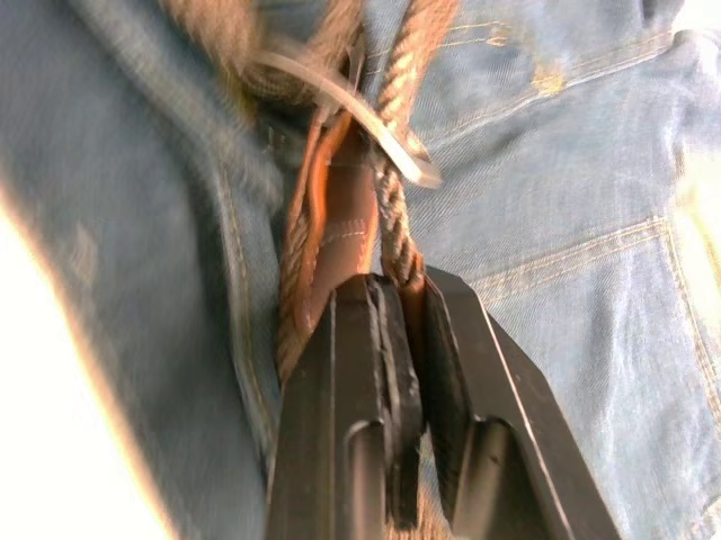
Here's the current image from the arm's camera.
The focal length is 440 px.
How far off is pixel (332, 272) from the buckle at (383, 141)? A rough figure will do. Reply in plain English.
distance from the buckle at (383, 141) to pixel (332, 272) is roughly 35mm
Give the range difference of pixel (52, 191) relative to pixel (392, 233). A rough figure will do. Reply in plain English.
Along the optical axis, pixel (52, 191) is offset behind pixel (392, 233) by 28mm.
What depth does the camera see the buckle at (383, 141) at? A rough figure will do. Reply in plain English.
The camera's distance to the buckle at (383, 141) comes out to 86mm.
